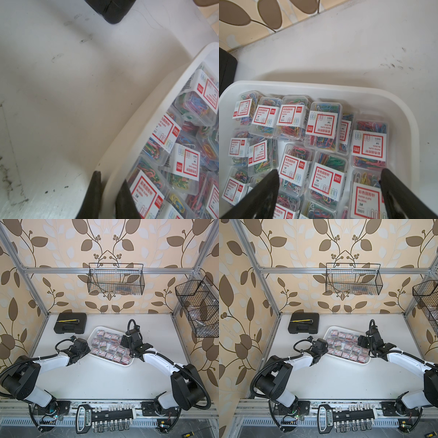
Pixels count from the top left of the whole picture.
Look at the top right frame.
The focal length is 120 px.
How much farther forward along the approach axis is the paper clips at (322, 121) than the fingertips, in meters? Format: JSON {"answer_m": 0.110}
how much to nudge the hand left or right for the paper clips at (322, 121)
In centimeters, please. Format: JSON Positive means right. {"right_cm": -1.2}
